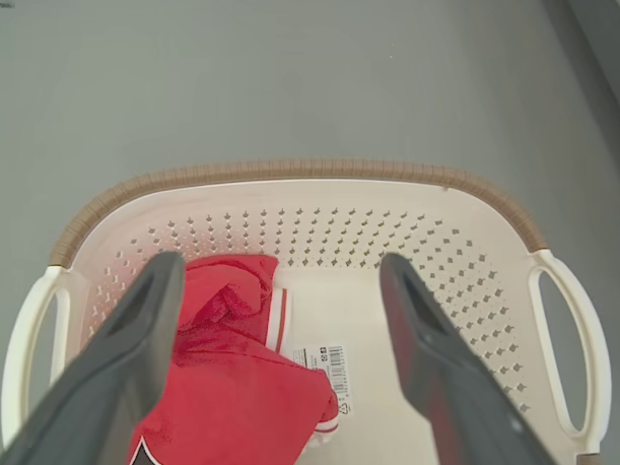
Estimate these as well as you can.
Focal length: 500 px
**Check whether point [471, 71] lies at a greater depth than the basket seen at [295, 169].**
yes

